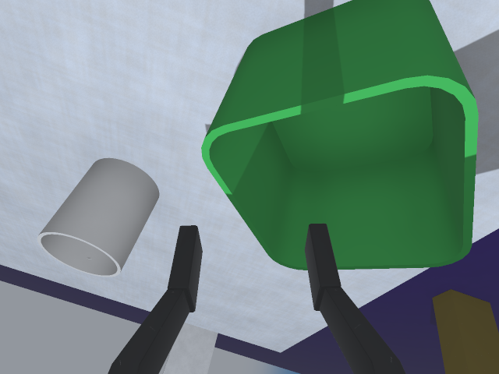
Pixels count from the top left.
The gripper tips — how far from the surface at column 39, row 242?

8.4 inches

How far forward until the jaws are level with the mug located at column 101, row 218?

3.1 inches

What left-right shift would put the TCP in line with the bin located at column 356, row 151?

3.0 inches right

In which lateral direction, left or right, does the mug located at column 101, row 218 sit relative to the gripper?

Left

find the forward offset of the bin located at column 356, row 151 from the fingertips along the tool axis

3.6 inches

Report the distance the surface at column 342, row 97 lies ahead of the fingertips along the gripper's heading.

0.3 inches

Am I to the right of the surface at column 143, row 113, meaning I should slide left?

Yes

